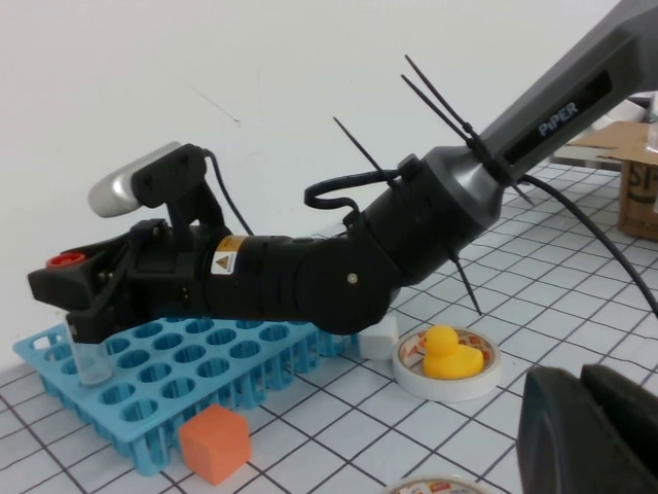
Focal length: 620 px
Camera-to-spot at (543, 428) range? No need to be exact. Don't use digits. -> four inches
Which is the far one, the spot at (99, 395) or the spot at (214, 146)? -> the spot at (214, 146)
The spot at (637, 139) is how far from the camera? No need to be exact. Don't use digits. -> thirty-one inches
